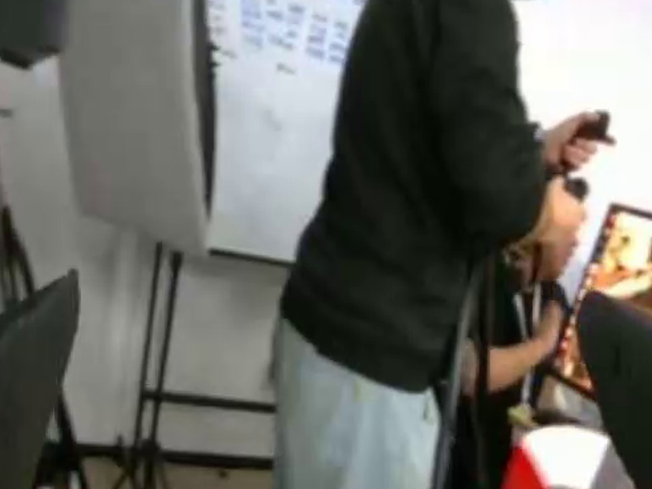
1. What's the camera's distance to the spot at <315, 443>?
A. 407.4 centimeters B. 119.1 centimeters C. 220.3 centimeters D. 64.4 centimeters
B.
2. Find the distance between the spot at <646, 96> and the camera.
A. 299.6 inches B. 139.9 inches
B.
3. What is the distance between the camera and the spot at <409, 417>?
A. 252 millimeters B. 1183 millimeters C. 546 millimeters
B.
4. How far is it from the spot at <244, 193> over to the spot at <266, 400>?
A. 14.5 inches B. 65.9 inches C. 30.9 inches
C.
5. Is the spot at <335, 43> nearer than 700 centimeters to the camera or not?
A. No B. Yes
B.
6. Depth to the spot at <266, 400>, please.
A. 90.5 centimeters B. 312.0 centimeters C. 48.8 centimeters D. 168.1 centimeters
B.
